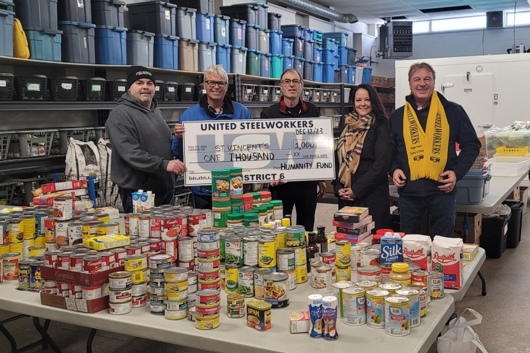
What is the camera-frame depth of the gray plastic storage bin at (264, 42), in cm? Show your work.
Edge pixels: (263, 29), (263, 53)
True size parallel to the image plane ≈ 37.8 cm
Size in the image = 53 − 29 = 24 px
Focal length ≈ 510 px
Depth = focal length × true size ÷ size in the image = 510 × 37.8 ÷ 24 = 803.2 cm
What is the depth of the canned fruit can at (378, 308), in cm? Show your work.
Edge pixels: (378, 287), (373, 327)
True size parallel to the image plane ≈ 13.4 cm
Size in the image = √((378 − 373)² + (327 − 287)²) = 40 px
Depth = focal length × true size ÷ size in the image = 510 × 13.4 ÷ 40 = 170.8 cm
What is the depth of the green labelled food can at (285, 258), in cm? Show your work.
Edge pixels: (286, 247), (286, 272)
True size parallel to the image plane ≈ 9.9 cm
Size in the image = 272 − 247 = 25 px
Depth = focal length × true size ÷ size in the image = 510 × 9.9 ÷ 25 = 202.0 cm
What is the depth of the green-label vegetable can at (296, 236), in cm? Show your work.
Edge pixels: (295, 225), (295, 247)
True size parallel to the image plane ≈ 8.9 cm
Size in the image = 247 − 225 = 22 px
Depth = focal length × true size ÷ size in the image = 510 × 8.9 ÷ 22 = 206.3 cm
